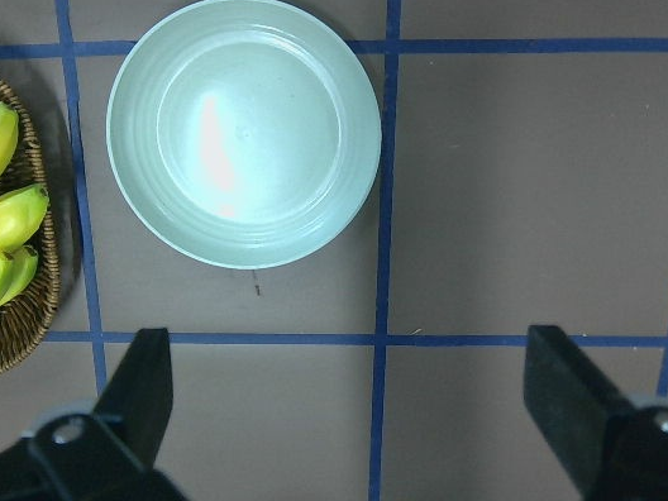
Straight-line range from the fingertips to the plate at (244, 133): 0.303 m.
